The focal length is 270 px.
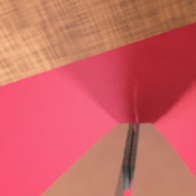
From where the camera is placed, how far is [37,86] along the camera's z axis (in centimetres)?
12.1

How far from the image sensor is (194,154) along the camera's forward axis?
0.124 m

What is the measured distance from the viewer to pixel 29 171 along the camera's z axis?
0.148 metres

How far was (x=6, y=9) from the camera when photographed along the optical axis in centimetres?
10.7
